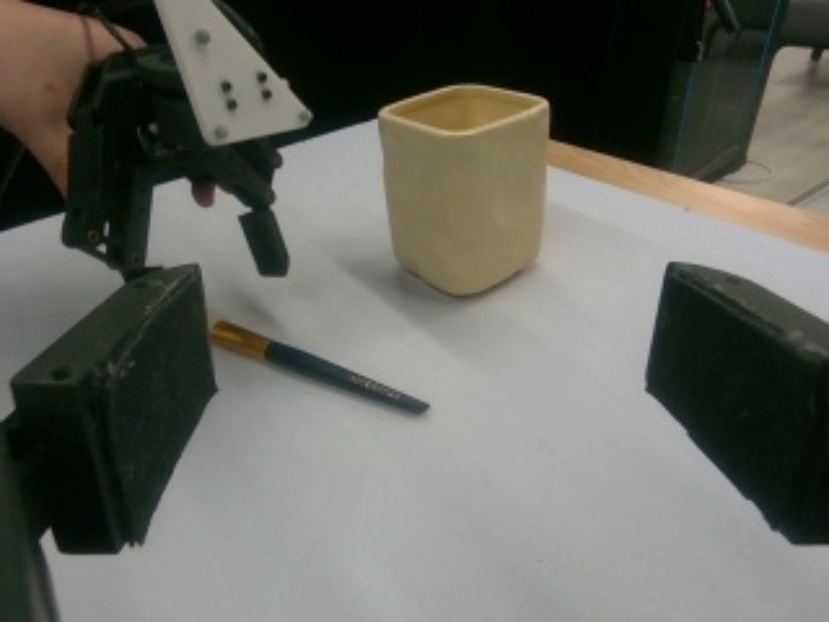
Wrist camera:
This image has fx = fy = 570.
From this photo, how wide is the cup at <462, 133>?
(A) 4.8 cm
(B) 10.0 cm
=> B
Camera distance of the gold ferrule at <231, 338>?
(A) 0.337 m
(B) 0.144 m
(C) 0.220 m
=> A
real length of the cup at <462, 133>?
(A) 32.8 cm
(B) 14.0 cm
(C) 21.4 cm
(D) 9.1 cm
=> B
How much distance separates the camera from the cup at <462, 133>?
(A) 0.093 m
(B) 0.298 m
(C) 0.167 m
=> B
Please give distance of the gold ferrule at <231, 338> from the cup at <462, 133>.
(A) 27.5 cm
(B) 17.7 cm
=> B
